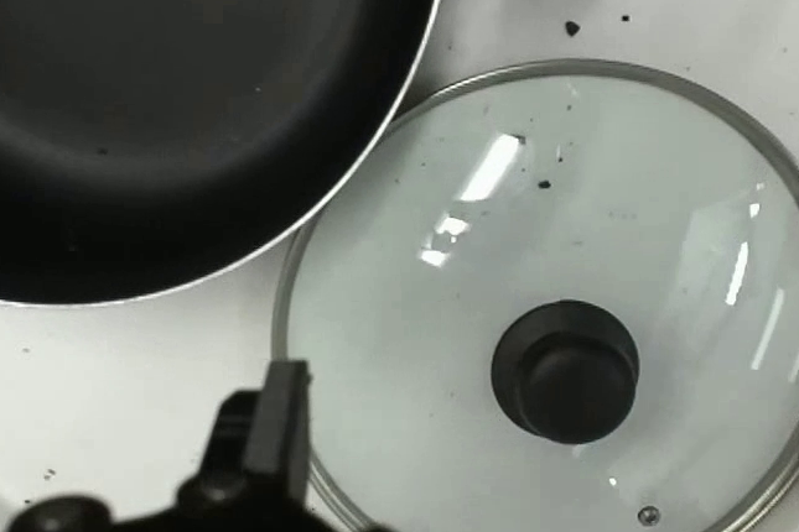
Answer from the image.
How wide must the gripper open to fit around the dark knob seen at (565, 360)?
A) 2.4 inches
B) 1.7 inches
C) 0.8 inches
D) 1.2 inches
A)
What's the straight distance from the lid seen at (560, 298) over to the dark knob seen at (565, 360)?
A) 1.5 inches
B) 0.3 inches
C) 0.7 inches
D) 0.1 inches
A)
